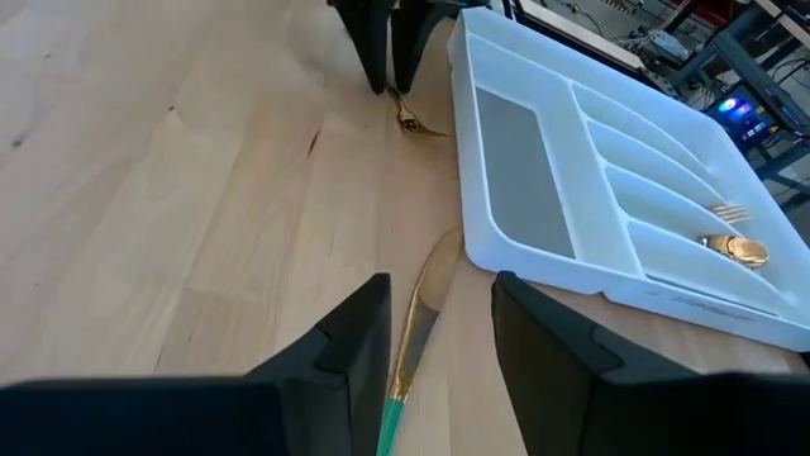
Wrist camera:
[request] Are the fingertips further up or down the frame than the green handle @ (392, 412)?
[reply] In the frame, the fingertips appear further up.
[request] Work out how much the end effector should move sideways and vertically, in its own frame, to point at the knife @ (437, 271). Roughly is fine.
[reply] 1 centimeter to the right; 7 centimeters down.
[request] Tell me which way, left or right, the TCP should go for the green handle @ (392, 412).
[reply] Left.
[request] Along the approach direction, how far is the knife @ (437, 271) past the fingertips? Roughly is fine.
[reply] 15 centimeters.
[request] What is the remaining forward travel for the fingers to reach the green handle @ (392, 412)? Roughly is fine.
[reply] 7 centimeters.
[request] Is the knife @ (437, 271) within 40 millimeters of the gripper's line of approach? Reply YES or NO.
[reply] NO.
